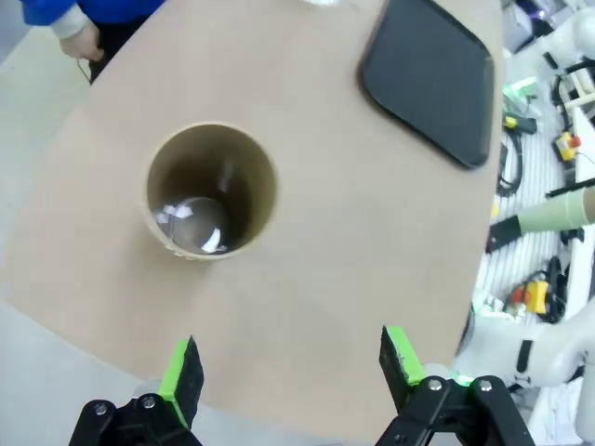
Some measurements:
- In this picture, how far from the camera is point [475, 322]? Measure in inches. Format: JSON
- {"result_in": 22.5}
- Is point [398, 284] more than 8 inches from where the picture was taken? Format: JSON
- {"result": true}
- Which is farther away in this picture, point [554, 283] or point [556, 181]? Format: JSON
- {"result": "point [556, 181]"}
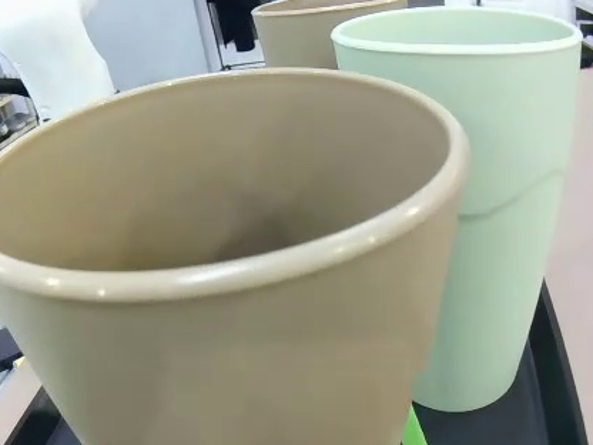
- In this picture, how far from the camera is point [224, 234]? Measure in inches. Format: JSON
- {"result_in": 4.9}
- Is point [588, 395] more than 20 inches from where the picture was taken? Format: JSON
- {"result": false}
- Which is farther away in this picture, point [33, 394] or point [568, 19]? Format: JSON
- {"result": "point [568, 19]"}
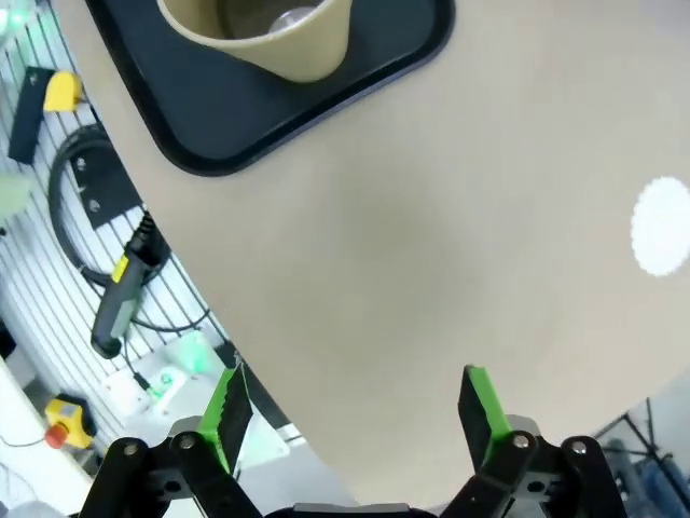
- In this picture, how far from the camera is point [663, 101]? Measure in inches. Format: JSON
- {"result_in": 10.2}
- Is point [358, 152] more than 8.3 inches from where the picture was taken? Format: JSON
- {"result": true}
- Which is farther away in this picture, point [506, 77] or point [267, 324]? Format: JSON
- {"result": "point [267, 324]"}
